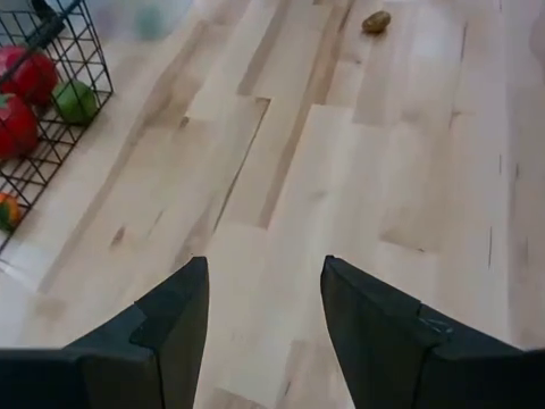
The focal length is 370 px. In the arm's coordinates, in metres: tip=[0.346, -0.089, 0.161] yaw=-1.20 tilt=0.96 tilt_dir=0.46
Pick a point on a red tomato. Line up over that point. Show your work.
Red tomato: at (0, 130)
Going straight down, the gripper lands at: (278, 378)
Offset right in the image ≈ -0.264 m
Offset up in the image ≈ 0.228 m
Image right, in the arm's axes = (cos(yaw), sin(yaw)) = (cos(-1.20), sin(-1.20)) = (0.362, -0.932)
Image up, in the arm's axes = (-sin(yaw), cos(yaw)) = (0.932, 0.362)
Move = offset right × image right + offset up × image up = -0.264 × (0.362, -0.932) + 0.228 × (0.932, 0.362) = (0.117, 0.329) m
New position = tip + move = (0.346, -0.089) + (0.117, 0.329) = (0.463, 0.240) m
Distance to move = √(0.117² + 0.329²) = 0.349 m
Lined up before moving (within 0.02 m)? 0.349 ≥ 0.02, so no
